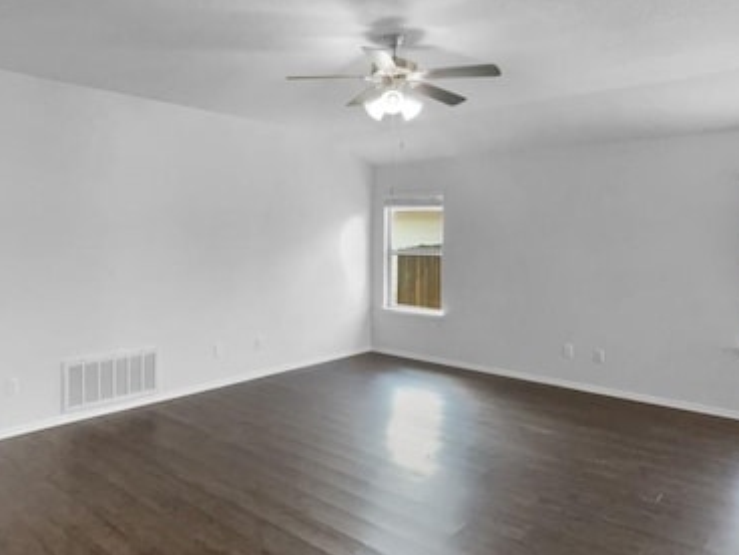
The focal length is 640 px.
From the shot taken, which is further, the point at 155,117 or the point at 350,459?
the point at 155,117

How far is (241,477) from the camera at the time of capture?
3820mm

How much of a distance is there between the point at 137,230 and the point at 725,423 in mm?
5165

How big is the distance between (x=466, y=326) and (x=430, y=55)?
371 centimetres

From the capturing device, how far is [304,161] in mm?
7143

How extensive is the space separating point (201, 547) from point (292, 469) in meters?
1.11

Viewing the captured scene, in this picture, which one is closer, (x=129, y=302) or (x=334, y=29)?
(x=334, y=29)

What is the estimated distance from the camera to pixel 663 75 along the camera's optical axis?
461 cm

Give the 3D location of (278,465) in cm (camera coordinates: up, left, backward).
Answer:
(-123, 60, -404)

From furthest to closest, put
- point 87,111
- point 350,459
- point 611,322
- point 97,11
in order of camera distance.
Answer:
1. point 611,322
2. point 87,111
3. point 350,459
4. point 97,11

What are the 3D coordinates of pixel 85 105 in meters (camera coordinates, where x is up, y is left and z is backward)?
(1.32, 2.23, -5.09)

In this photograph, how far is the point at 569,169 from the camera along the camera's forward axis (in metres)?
6.43

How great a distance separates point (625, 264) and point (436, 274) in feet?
7.39

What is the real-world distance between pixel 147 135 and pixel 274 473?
3.22 meters

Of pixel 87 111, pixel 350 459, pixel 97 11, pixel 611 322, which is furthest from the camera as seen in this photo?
pixel 611 322

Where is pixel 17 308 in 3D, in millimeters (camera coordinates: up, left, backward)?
(-240, 2623, -4653)

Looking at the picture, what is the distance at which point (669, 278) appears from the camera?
5789mm

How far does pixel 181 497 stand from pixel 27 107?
3.11 m

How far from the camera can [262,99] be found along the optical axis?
5.44 m

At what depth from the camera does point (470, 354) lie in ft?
23.5

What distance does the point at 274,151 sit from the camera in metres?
6.76

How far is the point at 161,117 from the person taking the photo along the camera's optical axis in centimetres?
567

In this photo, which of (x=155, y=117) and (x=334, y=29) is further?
(x=155, y=117)
